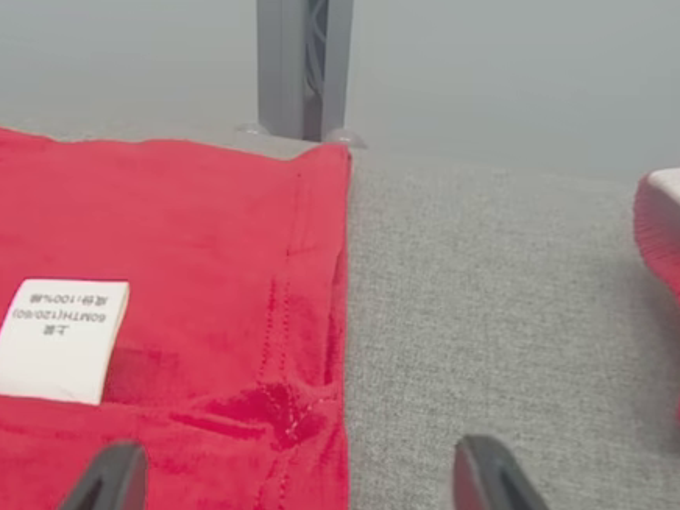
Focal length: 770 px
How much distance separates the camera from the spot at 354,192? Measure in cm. 29.0 centimetres
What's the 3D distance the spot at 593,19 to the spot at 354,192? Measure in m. 0.352 metres
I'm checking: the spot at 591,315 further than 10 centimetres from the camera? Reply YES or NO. YES
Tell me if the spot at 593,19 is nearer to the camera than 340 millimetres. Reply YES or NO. NO
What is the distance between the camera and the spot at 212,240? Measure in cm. 24.5 centimetres
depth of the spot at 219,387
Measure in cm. 18.2 centimetres
